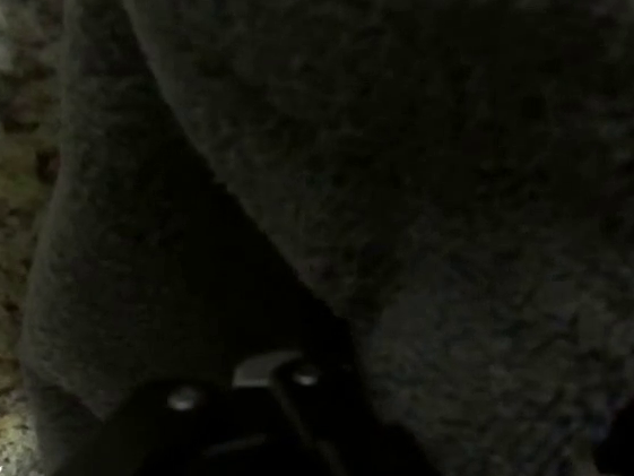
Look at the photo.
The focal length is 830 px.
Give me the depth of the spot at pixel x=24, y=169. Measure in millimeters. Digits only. 234
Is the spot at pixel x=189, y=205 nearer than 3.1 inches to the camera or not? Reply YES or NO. NO.
